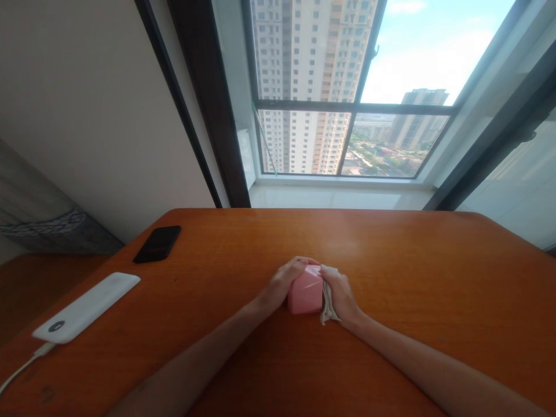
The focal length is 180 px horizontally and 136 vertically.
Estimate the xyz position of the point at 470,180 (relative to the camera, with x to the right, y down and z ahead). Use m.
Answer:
(0.790, -0.153, 0.650)

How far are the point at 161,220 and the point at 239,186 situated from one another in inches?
12.94

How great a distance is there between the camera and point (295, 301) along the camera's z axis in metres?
0.306

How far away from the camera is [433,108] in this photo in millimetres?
1624

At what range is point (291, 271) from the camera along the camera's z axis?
0.326 meters

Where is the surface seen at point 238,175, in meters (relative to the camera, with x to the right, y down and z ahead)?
(-0.157, -0.179, 0.744)

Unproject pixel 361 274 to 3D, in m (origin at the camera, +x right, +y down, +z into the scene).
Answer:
(0.205, 0.213, 0.421)

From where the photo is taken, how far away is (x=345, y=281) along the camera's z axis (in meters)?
0.321

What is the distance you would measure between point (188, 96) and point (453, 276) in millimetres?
890

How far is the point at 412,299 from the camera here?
14.24 inches

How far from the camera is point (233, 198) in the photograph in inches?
32.43

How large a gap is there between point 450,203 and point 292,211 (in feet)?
2.469

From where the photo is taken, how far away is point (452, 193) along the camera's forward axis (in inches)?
28.32

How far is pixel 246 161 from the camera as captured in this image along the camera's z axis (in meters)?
2.037

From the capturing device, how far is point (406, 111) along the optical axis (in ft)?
5.676

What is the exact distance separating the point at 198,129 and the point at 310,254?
22.69 inches
